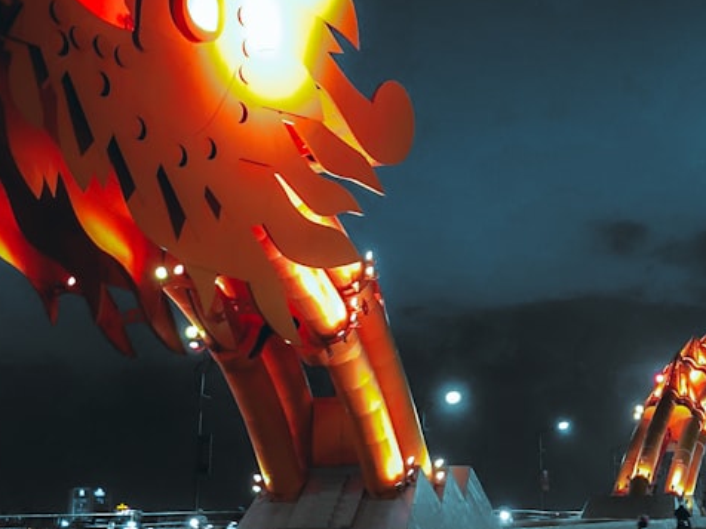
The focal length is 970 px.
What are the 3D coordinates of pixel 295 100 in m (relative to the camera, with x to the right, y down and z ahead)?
(-1.18, -3.47, 20.34)

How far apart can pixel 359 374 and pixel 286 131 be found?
10.3 m

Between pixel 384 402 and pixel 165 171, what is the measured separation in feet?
47.2

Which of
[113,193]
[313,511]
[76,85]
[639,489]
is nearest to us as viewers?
[76,85]

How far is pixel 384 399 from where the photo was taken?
1205 inches

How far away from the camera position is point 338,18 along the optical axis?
20957 millimetres

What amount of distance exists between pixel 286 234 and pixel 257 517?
1658 centimetres

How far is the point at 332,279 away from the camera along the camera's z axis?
2614 centimetres

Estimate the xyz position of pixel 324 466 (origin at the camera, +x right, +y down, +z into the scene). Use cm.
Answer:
(-95, 701, 3431)

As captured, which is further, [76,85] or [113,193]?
[113,193]

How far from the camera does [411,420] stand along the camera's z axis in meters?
31.3

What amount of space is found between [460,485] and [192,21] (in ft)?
68.9

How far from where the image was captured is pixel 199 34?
18.9 metres

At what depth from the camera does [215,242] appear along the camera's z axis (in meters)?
19.0

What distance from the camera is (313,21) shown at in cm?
2059

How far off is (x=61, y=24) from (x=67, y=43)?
1.13ft

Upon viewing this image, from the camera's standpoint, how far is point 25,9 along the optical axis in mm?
17224

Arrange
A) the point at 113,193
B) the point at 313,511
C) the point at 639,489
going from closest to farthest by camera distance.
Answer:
the point at 113,193 < the point at 313,511 < the point at 639,489

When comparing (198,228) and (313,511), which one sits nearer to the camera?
(198,228)

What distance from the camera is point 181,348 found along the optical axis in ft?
69.1

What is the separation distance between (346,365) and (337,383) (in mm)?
790

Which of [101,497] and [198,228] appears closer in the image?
[198,228]

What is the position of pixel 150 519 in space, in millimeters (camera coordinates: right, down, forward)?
(-8478, 10750, 42357)
